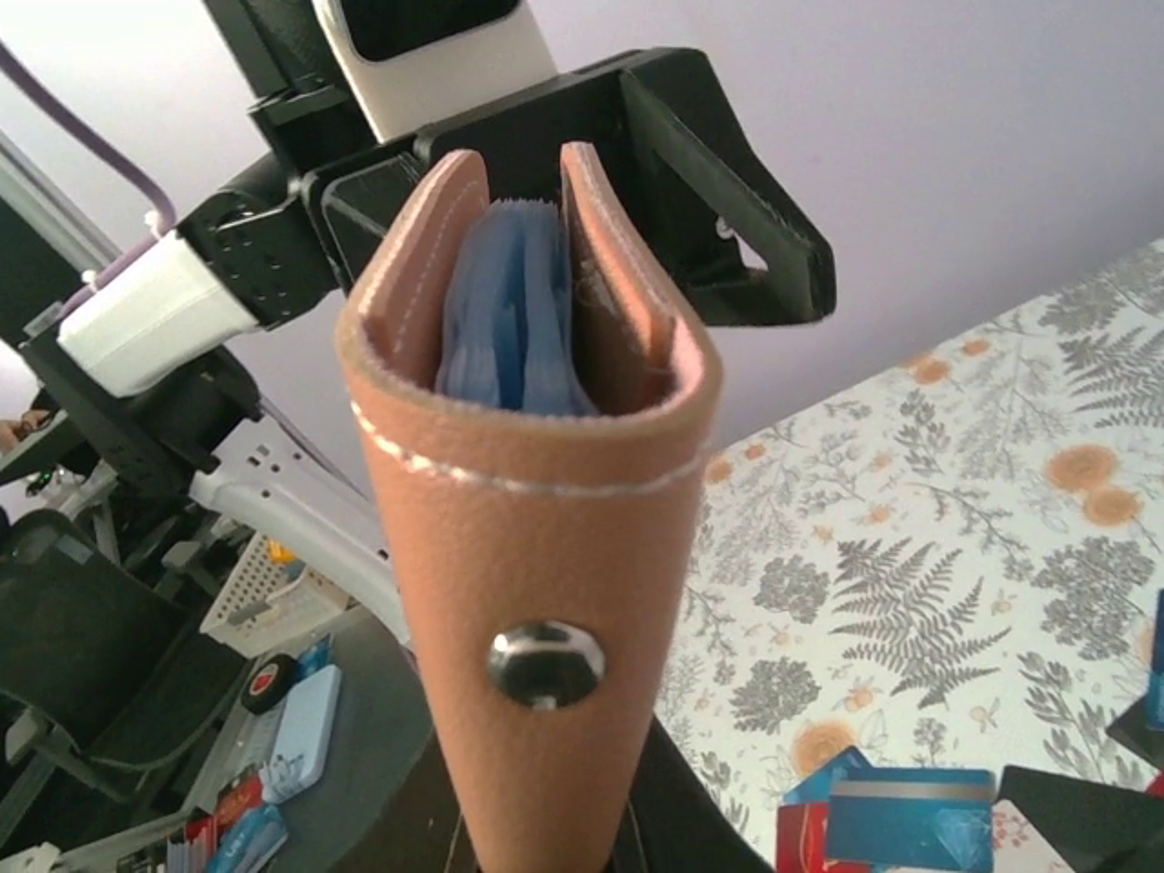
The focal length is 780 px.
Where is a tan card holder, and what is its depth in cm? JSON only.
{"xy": [541, 508], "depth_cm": 4.2}
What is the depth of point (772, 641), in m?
0.56
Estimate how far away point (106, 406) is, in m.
0.46
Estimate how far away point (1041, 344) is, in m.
0.61
